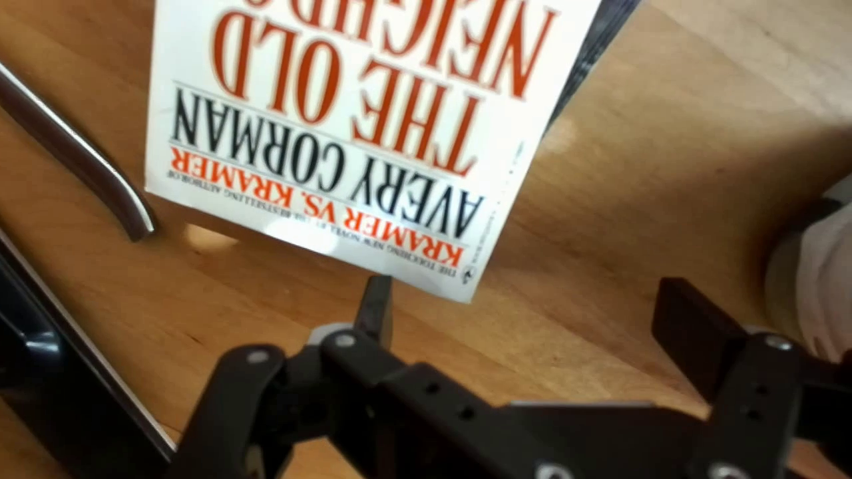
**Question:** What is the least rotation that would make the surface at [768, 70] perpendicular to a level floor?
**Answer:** approximately 90°

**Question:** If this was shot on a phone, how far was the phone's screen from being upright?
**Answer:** approximately 65°

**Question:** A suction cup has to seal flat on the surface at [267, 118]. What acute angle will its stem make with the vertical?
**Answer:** approximately 3°

